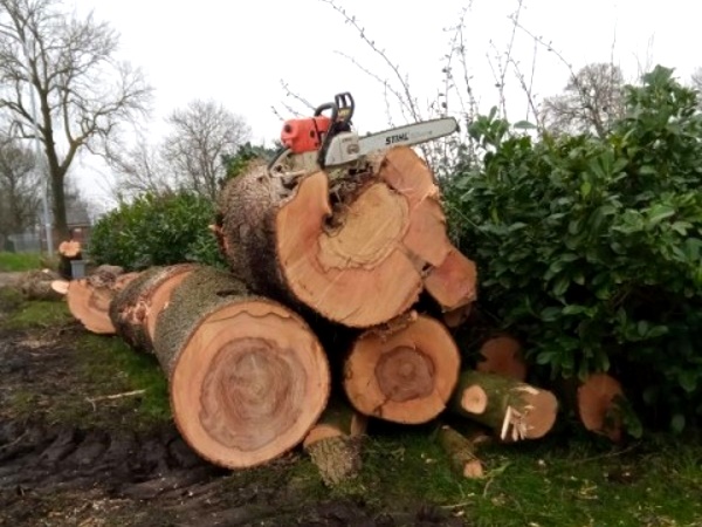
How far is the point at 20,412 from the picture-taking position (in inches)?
211

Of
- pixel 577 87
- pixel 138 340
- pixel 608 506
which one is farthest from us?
pixel 138 340

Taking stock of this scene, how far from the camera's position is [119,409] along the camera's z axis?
5285 millimetres

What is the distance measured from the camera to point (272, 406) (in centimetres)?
380

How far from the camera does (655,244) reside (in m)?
3.09

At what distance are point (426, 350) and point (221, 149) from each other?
732 inches

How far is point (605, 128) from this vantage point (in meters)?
4.70

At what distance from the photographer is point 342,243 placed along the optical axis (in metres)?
3.68

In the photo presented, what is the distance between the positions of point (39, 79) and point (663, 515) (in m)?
31.8

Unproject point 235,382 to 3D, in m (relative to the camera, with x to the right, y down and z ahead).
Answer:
(-0.56, 0.58, 3.77)

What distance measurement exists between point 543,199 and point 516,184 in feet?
0.59

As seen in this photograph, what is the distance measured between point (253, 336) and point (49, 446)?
1731 millimetres

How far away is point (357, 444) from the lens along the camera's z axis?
3.77 meters

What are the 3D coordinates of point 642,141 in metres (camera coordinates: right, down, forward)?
(1.34, -0.56, 3.56)

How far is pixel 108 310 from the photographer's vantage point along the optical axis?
8562 mm

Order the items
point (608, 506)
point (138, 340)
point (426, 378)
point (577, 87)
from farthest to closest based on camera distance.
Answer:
point (138, 340) → point (577, 87) → point (426, 378) → point (608, 506)

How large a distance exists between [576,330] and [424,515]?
111 centimetres

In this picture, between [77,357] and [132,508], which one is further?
[77,357]

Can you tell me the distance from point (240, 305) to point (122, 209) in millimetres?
10009

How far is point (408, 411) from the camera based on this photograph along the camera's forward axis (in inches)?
154

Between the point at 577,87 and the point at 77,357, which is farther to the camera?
the point at 77,357

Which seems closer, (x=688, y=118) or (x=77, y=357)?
(x=688, y=118)

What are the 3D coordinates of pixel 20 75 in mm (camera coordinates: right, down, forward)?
(-12883, -7319, 30234)
